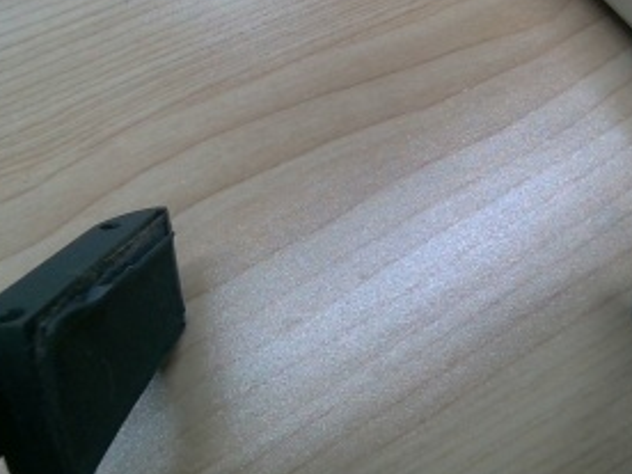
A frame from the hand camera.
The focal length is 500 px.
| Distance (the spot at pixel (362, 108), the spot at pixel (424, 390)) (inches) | 3 |
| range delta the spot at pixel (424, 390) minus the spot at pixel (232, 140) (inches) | -1 |
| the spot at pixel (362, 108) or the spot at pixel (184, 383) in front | spot at pixel (184, 383) |
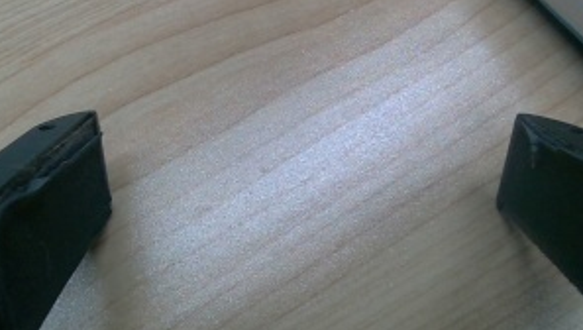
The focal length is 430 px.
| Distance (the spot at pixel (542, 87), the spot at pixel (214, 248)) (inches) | 4 |
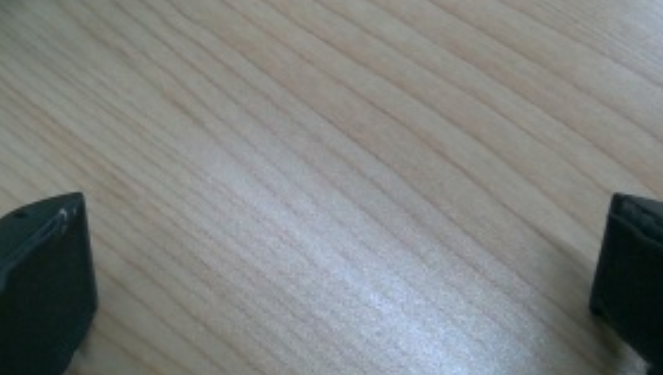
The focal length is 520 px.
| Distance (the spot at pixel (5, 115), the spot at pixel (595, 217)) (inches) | 5 |
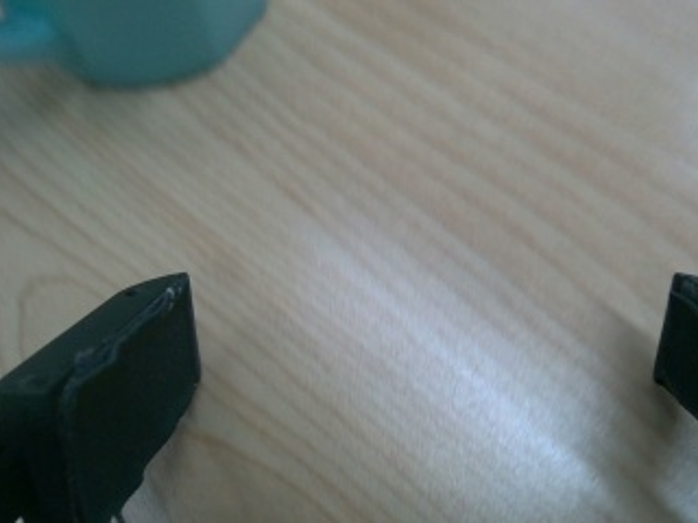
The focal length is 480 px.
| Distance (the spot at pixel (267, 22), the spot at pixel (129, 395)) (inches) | 5 |
